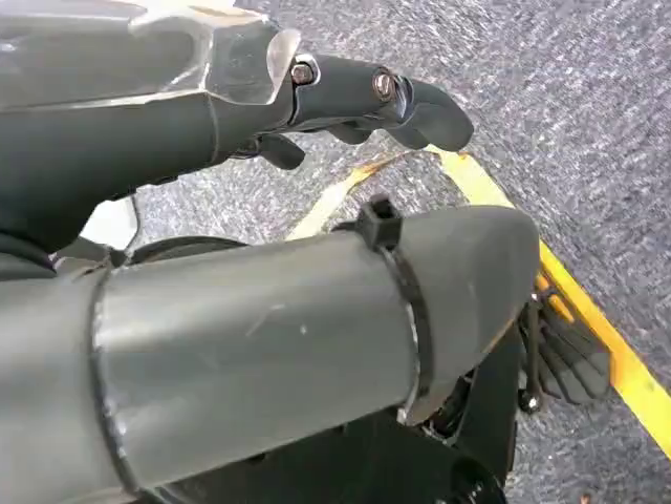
> Does the point at [668, 56] sit beyond the 30 in mark from the camera? Answer yes or no.
no
> Estimate how far from the lens the point at [545, 376] is.
~16.6 in
> How far back from the lens is the point at [628, 268]?
~15.7 in
> how far is it the point at [521, 169] to the point at [545, 147]
~1.2 in
